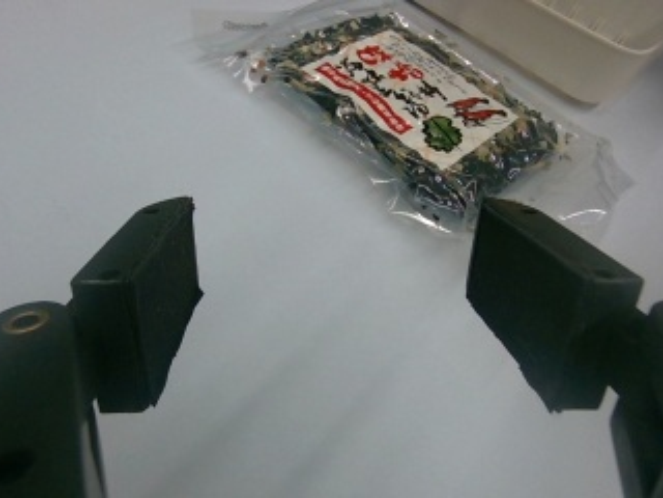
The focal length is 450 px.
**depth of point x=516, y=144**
29.8 cm

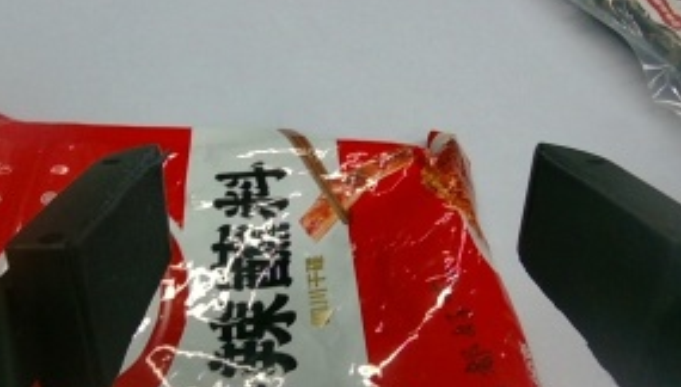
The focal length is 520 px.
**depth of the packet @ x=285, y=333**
15.8 cm

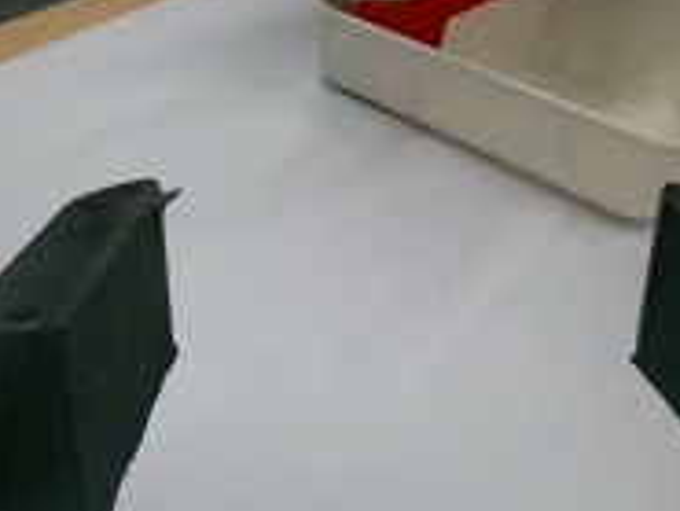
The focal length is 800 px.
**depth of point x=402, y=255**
35.4 cm

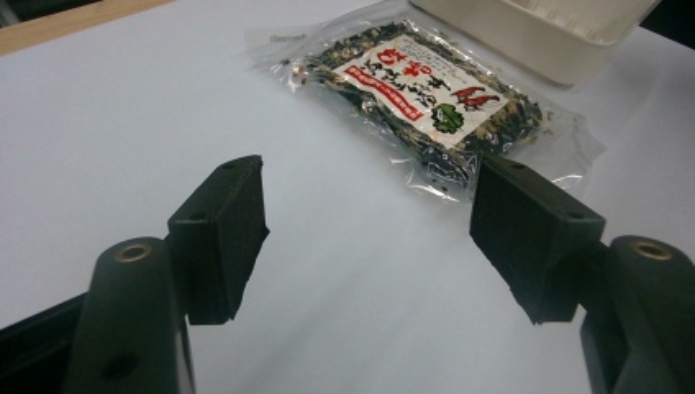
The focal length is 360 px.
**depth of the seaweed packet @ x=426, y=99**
28.3 cm

